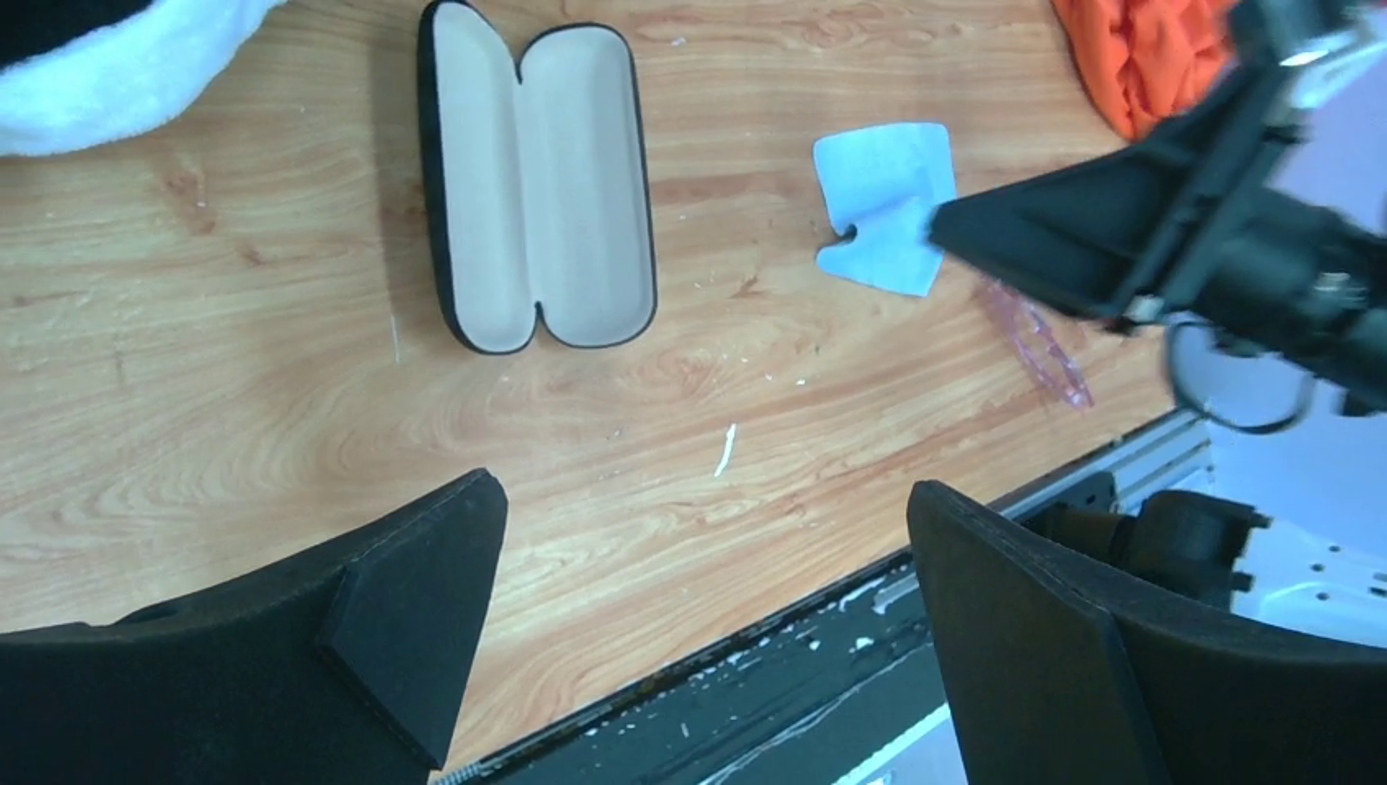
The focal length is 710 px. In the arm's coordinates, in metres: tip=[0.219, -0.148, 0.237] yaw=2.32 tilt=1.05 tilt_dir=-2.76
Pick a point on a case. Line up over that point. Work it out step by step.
Case: pixel (537, 188)
Going straight down, the gripper lands at: (458, 459)
Gap right in the picture ~ 0.031 m
Gap up in the picture ~ 0.141 m
Picture right, in the arm's axes = (cos(yaw), sin(yaw)) = (cos(2.32), sin(2.32)) = (-0.681, 0.732)
Picture up, in the arm's axes = (-sin(yaw), cos(yaw)) = (-0.732, -0.681)
Move = gap right * picture right + gap up * picture up = 0.031 * (-0.681, 0.732) + 0.141 * (-0.732, -0.681) = (-0.124, -0.073) m
Target = tip + move = (0.219, -0.148) + (-0.124, -0.073) = (0.095, -0.221) m
Distance to move = sqrt((-0.124)**2 + (-0.073)**2) = 0.144 m
Lined up before moving (within 0.02 m)? 0.144 >= 0.02, so no
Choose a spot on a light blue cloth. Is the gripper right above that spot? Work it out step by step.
Light blue cloth: pixel (884, 164)
Going straight down, the gripper lands at: (458, 459)
Gap right in the picture ~ 0.282 m
Gap up in the picture ~ 0.213 m
Picture right, in the arm's axes = (cos(yaw), sin(yaw)) = (cos(2.32), sin(2.32)) = (-0.681, 0.732)
Picture up, in the arm's axes = (-sin(yaw), cos(yaw)) = (-0.732, -0.681)
Move = gap right * picture right + gap up * picture up = 0.282 * (-0.681, 0.732) + 0.213 * (-0.732, -0.681) = (-0.348, 0.061) m
Target = tip + move = (0.219, -0.148) + (-0.348, 0.061) = (-0.129, -0.087) m
Distance to move = sqrt((-0.348)**2 + 0.061**2) = 0.353 m
Lined up (within 0.02 m)? 0.353 >= 0.02, so no
